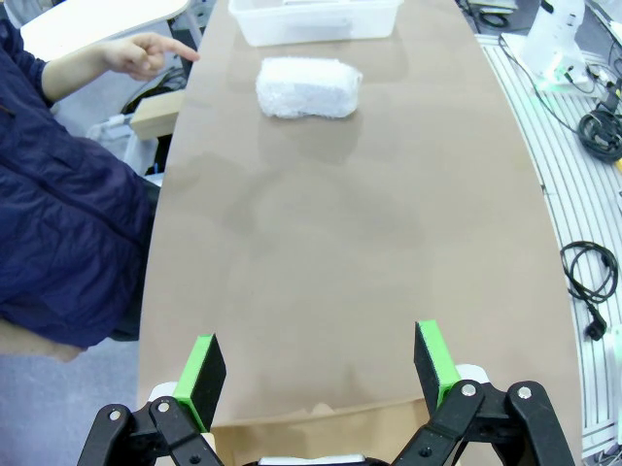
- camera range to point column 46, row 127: 40.0 cm
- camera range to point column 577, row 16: 52.9 cm
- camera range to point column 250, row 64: 61.5 cm
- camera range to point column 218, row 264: 46.4 cm
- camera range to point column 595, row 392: 45.1 cm
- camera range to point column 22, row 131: 35.4 cm
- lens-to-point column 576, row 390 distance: 35.1 cm
